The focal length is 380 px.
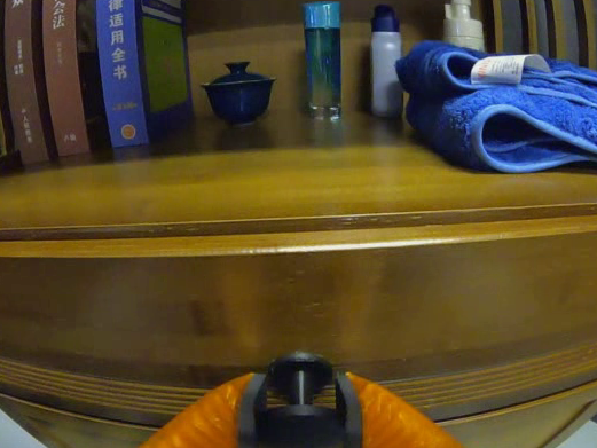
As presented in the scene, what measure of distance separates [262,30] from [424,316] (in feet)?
1.469

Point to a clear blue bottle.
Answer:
[321, 57]

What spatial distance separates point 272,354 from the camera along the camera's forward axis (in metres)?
0.149

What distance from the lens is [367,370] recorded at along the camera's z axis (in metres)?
0.151

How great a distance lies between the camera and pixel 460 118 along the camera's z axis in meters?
0.172

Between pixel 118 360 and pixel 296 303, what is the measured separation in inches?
3.72

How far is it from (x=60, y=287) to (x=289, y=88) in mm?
408

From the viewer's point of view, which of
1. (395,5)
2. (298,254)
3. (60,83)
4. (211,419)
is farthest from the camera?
(395,5)

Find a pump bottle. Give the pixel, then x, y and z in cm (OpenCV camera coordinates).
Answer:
[460, 15], at (17.9, -26.8, 32.9)

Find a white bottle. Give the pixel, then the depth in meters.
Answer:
(385, 61), 0.345 meters

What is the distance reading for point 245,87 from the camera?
13.44 inches

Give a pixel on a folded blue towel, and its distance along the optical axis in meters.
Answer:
(536,116), 0.160 meters

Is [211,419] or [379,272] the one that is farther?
[379,272]

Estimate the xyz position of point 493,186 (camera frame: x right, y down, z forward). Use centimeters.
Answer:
(9.2, -2.1, 16.0)

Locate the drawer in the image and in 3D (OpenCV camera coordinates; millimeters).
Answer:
[296, 304], at (-1, 35, 141)

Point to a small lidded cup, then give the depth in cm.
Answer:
(238, 92), 34.3 cm

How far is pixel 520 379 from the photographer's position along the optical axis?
0.515 ft

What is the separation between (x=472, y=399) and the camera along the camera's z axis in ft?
0.520

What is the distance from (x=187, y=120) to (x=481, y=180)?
36.9cm

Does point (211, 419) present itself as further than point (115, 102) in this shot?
No

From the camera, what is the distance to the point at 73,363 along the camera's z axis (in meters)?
0.156

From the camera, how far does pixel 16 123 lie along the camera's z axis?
27.9cm

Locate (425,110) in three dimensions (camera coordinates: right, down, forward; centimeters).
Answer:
(8.2, -8.4, 22.3)
